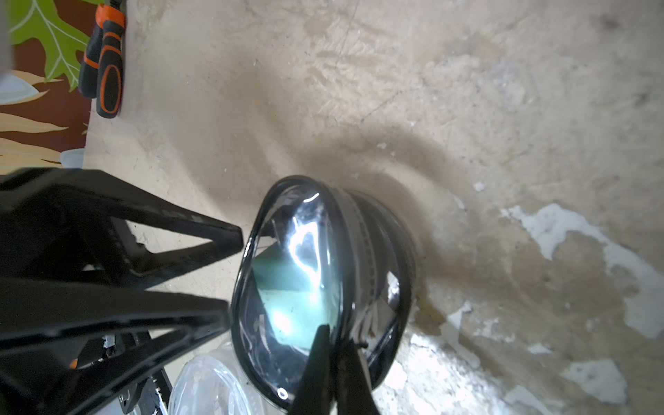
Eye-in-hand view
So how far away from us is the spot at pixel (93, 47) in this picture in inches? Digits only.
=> 11.9
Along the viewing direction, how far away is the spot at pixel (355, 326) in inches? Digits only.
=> 3.3
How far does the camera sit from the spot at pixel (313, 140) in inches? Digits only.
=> 5.5
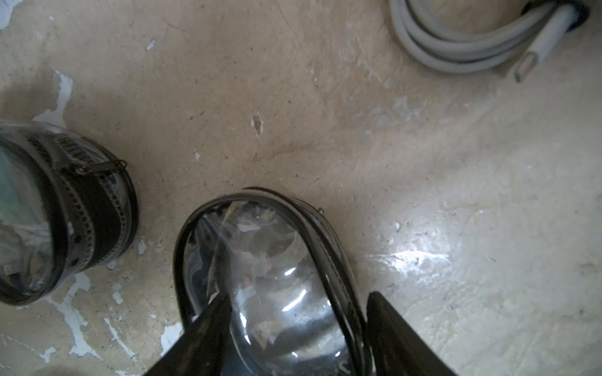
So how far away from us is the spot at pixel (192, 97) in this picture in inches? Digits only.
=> 4.4
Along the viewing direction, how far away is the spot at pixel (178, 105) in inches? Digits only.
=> 4.5
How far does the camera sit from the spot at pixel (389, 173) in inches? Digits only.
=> 4.0
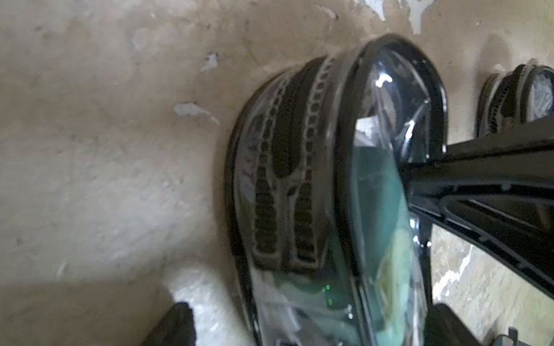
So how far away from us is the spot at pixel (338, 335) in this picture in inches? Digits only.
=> 3.7
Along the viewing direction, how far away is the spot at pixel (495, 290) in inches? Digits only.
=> 11.1
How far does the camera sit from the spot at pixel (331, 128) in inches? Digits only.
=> 3.3
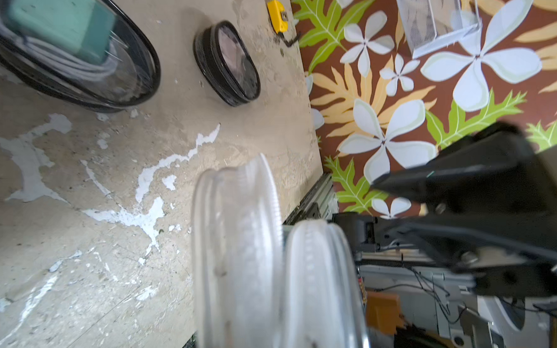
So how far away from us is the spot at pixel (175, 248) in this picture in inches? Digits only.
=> 8.8
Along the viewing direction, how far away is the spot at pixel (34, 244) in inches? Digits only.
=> 5.6
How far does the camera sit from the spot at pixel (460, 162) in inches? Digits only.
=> 4.8
